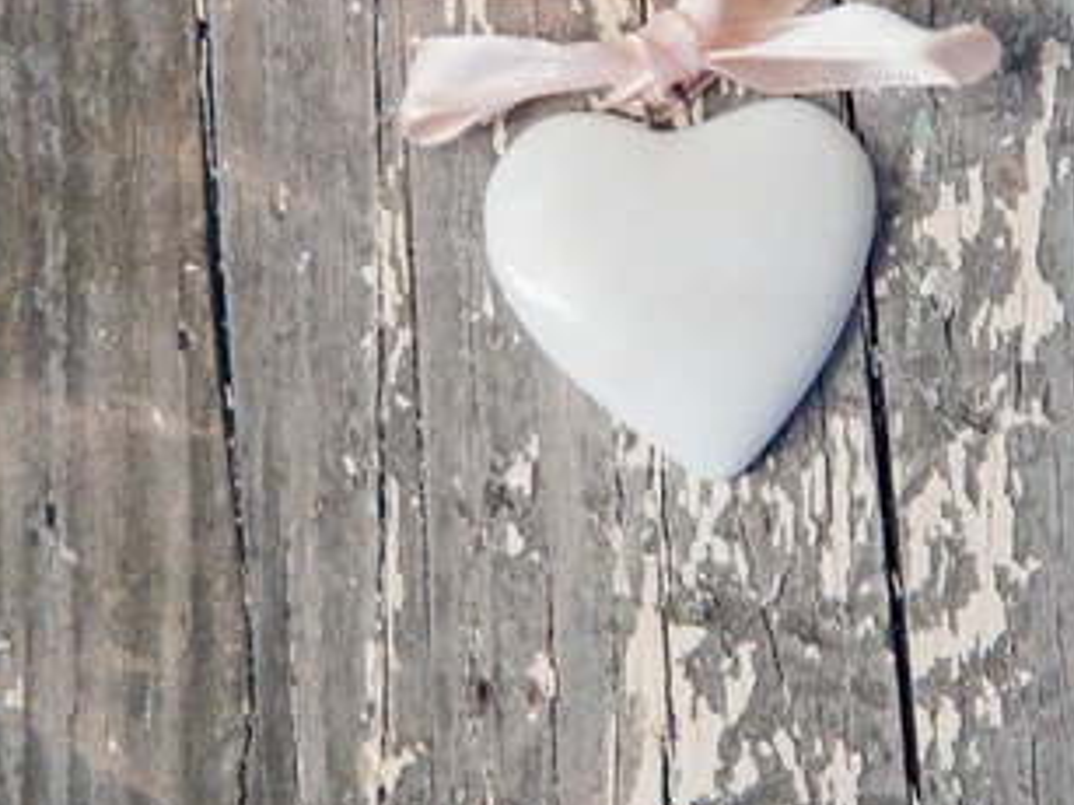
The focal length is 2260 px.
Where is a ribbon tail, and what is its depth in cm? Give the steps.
Pixel: (858, 54)
Endpoints: (708, 57), (998, 50)
Size in pixels = sqrt((998 - 708)^2 + (57 - 50)^2) = 290 px
Actual size: about 3.0 cm
Distance = focal length * actual size / size in pixels = 2260 * 3.0 / 290 = 23.4 cm
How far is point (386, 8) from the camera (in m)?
0.25
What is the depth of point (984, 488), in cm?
24.2
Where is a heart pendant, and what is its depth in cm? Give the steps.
Pixel: (687, 267)
Endpoints: (488, 229), (855, 295)
Size in pixels = sqrt((855 - 488)^2 + (295 - 229)^2) = 373 px
Actual size: about 3.9 cm
Distance = focal length * actual size / size in pixels = 2260 * 3.9 / 373 = 23.6 cm
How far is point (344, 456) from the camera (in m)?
0.25
